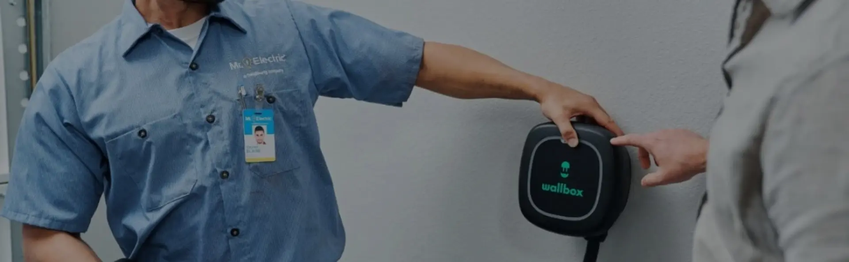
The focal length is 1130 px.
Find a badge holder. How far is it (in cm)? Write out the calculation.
Location: (257, 128)
Endpoints: (256, 85), (261, 161)
Size in pixels = sqrt((261 - 256)**2 + (161 - 85)**2) = 76 px
Physical size ~ 11.9 cm
Depth = focal length * physical size / size in pixels = 1130 * 11.9 / 76 = 176.9 cm
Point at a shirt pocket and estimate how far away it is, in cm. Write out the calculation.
Location: (156, 160)
Endpoints: (124, 133), (190, 191)
Size in pixels = sqrt((190 - 124)**2 + (191 - 133)**2) = 88 px
Physical size ~ 13.7 cm
Depth = focal length * physical size / size in pixels = 1130 * 13.7 / 88 = 175.9 cm
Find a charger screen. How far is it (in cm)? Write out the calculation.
Location: (564, 179)
Endpoints: (557, 139), (572, 217)
Size in pixels = sqrt((572 - 557)**2 + (217 - 139)**2) = 79 px
Physical size ~ 11.8 cm
Depth = focal length * physical size / size in pixels = 1130 * 11.8 / 79 = 168.8 cm
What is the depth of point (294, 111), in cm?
178.6
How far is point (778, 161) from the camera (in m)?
1.08
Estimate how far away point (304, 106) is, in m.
1.80
